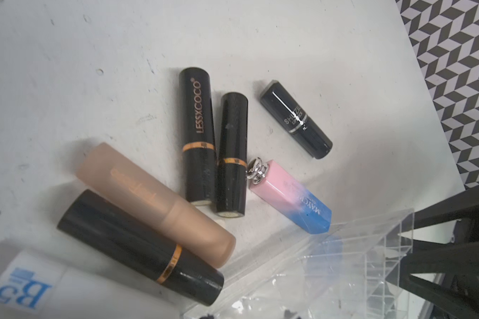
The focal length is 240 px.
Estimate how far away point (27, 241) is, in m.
0.10
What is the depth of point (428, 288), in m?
0.16
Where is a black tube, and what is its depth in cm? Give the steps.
Pixel: (95, 222)
Edges: (69, 207), (220, 290)
Span in the image = √((220 − 69)² + (290 − 207)²) = 172 px
Actual span ≈ 8.3 cm
Distance = focal length × actual span ÷ span in the image = 240 × 8.3 ÷ 172 = 11.6 cm
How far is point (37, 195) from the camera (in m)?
0.11
